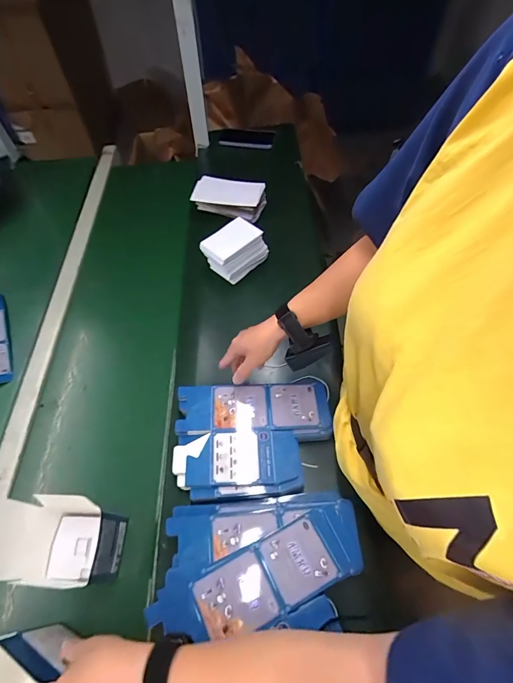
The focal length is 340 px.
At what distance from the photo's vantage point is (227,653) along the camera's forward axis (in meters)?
0.252

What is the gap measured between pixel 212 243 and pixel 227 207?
16.5 cm

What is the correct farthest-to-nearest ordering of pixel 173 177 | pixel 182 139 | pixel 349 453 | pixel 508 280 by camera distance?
pixel 182 139 → pixel 173 177 → pixel 349 453 → pixel 508 280

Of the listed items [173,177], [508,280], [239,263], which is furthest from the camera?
[173,177]

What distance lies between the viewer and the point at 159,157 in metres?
1.467

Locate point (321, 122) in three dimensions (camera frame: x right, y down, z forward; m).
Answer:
(0.243, -0.832, 1.385)

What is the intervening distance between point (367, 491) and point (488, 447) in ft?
0.786

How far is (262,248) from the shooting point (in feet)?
2.416

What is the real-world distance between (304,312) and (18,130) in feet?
6.822

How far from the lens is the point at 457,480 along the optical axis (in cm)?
19.2

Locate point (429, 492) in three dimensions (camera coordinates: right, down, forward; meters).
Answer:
(0.101, 0.090, 0.202)

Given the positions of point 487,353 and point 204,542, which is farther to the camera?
point 204,542

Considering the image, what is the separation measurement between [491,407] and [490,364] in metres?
0.023

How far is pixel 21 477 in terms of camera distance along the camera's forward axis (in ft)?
1.722

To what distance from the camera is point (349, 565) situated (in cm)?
40.6

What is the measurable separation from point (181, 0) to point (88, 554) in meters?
1.139

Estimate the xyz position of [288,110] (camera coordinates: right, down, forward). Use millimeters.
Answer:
(111, -840, 1316)

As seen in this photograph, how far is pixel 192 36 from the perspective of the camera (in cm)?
92.2

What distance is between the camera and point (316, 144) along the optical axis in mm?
1404

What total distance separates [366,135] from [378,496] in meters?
2.245

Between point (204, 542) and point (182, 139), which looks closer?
point (204, 542)

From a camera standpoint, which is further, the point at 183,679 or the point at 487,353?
the point at 183,679

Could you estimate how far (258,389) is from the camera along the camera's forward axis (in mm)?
560
